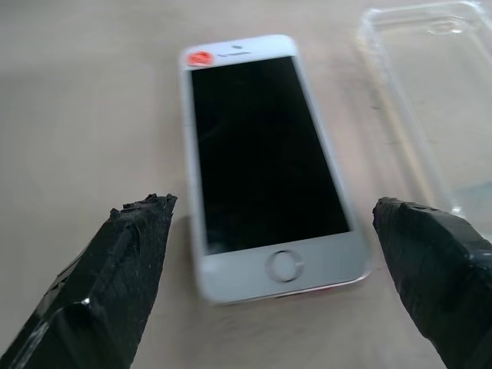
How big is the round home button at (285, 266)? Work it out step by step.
Real span ≈ 1.2 cm
Endpoints: (266, 266), (303, 266)
Span in the image = 303 − 266 = 37 px
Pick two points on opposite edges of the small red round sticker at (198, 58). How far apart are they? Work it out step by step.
Real span ≈ 1.2 cm
Endpoints: (187, 58), (212, 58)
Span in the image = 212 − 187 = 25 px
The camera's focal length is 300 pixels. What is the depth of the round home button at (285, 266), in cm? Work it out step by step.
Depth = focal length × real span / span in the image = 300 × 1.2 / 37 = 9.7 cm
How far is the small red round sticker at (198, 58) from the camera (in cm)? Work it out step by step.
Depth = focal length × real span / span in the image = 300 × 1.2 / 25 = 14.4 cm
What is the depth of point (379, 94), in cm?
13.1
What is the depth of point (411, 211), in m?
0.079
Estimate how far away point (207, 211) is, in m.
0.105
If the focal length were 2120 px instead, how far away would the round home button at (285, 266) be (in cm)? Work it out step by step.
Depth = focal length × real span / span in the image = 2120 × 1.2 / 37 = 68.8 cm
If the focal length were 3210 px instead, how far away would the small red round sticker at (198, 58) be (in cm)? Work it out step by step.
Depth = focal length × real span / span in the image = 3210 × 1.2 / 25 = 154.1 cm
